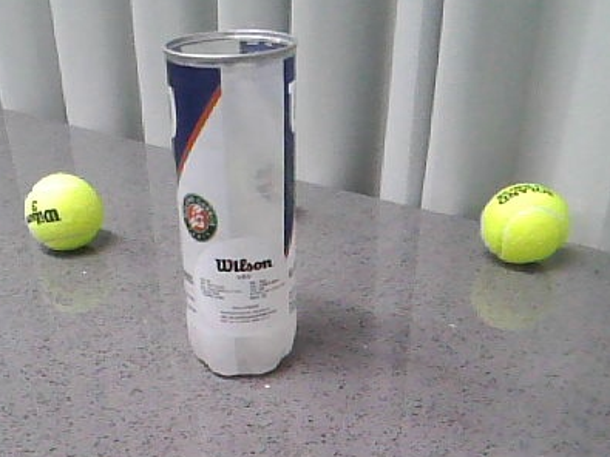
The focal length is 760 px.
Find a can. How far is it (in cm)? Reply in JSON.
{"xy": [232, 79], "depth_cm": 40.2}
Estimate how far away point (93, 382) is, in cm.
51.1
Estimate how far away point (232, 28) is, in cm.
80.8
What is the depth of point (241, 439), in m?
0.455
